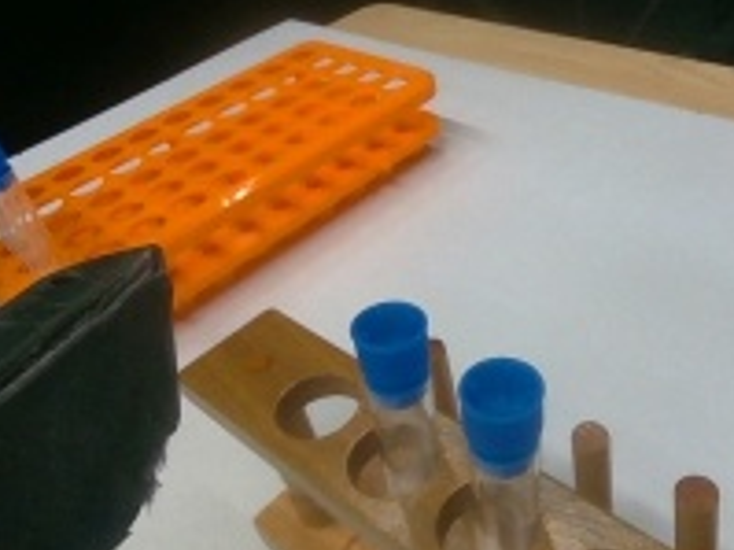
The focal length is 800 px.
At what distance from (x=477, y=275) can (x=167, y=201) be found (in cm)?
15.2

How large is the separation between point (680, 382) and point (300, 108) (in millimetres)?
258

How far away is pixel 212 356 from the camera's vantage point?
240 mm

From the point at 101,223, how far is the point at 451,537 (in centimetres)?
27.2

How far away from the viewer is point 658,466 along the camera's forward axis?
0.887 feet

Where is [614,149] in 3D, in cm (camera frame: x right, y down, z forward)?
(13.8, -7.0, 43.0)

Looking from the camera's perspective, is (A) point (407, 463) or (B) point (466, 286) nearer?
(A) point (407, 463)

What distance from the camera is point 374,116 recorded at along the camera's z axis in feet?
1.41

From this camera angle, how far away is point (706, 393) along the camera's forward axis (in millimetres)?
288

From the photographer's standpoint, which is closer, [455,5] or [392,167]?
[392,167]

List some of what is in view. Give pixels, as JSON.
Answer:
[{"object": "wooden rack", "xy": [311, 400]}]

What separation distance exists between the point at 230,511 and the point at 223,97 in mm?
266

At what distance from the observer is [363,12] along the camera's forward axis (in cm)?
74.1

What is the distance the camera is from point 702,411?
282 mm

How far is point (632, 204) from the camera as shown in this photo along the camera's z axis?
0.39 meters

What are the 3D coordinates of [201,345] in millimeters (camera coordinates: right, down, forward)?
(-74, 32, 386)

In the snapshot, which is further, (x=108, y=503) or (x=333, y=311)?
(x=333, y=311)

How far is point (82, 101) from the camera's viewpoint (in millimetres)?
1111
